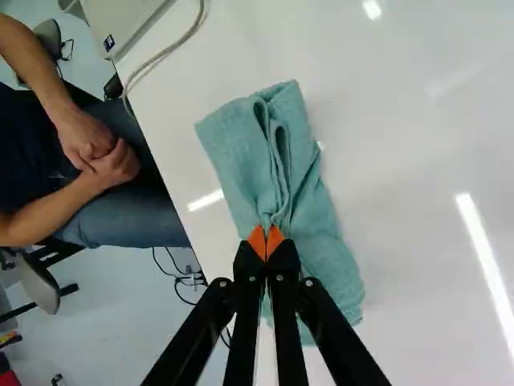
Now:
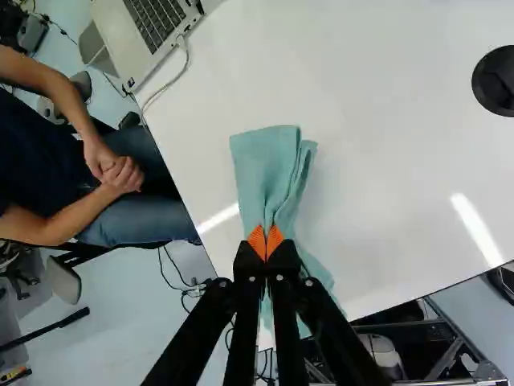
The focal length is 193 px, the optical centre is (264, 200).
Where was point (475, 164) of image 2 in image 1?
out of view
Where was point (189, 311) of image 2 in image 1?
[184, 301]
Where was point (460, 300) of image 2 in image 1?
hidden
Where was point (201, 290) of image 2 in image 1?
[196, 280]
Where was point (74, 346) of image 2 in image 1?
[63, 321]
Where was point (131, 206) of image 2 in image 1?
[116, 204]
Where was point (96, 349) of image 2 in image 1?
[86, 325]
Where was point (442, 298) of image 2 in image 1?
hidden
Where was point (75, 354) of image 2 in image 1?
[65, 328]
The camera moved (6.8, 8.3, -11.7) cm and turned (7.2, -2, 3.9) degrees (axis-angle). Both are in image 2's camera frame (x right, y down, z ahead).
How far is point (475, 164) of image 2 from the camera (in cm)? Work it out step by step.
In image 1: out of view, so can't triangulate
Depth: about 23.2 cm
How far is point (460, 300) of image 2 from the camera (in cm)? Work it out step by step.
In image 1: hidden, so can't triangulate
Depth: about 85.2 cm
